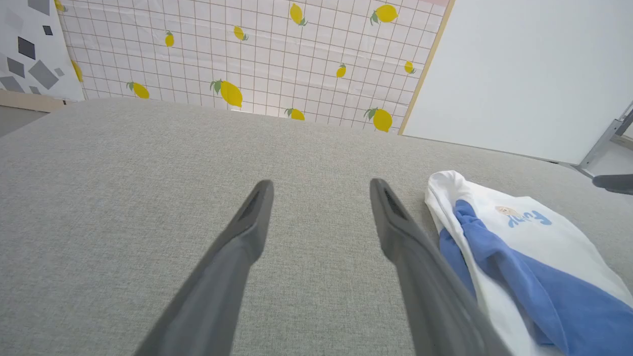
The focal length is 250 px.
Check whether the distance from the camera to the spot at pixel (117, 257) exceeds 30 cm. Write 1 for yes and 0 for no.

0

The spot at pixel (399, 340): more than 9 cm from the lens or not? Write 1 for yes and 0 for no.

1

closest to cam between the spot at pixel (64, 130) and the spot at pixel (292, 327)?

spot at pixel (292, 327)

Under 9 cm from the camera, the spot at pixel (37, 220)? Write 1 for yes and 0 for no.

0

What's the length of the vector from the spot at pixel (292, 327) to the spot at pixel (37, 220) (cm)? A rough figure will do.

24

